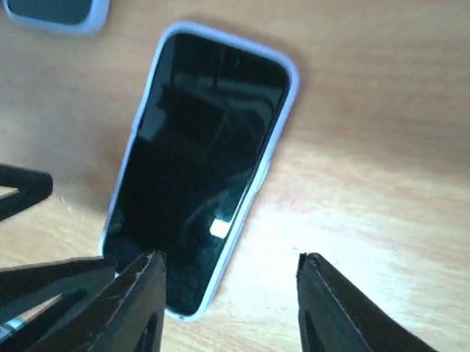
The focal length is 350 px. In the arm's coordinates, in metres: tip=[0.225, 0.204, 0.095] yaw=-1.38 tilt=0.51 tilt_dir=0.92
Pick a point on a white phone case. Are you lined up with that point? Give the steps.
White phone case: at (193, 28)
Spot straight below the gripper: (294, 199)
Gap right in the picture: about -0.049 m
Gap up in the picture: about 0.087 m
Picture right, in the arm's axes = (cos(yaw), sin(yaw)) = (cos(-1.38), sin(-1.38)) = (0.190, -0.982)
Picture up, in the arm's axes = (-sin(yaw), cos(yaw)) = (0.982, 0.190)
Move = gap right * picture right + gap up * picture up = -0.049 * (0.190, -0.982) + 0.087 * (0.982, 0.190) = (0.076, 0.065) m
Goal = tip + move = (0.225, 0.204) + (0.076, 0.065) = (0.301, 0.269) m
Length of the move = sqrt(0.076^2 + 0.065^2) = 0.100 m
Lined up (within 0.02 m)? 0.100 >= 0.02, so no
